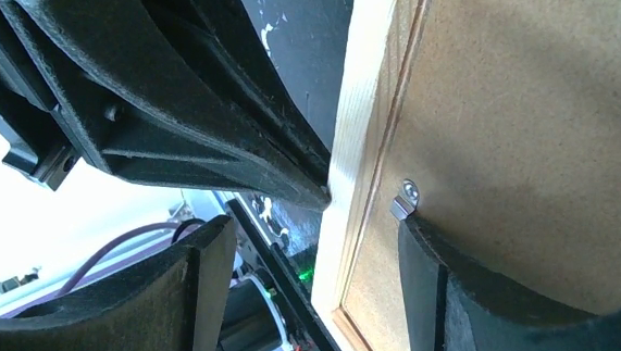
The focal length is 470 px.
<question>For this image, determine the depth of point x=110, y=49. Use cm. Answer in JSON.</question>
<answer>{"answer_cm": 10.6}</answer>
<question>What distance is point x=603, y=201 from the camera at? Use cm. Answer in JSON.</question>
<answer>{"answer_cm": 8.4}</answer>
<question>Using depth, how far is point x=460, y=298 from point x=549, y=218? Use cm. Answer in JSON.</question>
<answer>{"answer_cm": 3.4}</answer>
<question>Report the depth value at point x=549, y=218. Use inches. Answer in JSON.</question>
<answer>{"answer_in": 3.8}</answer>
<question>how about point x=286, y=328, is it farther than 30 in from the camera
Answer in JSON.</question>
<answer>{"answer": false}</answer>
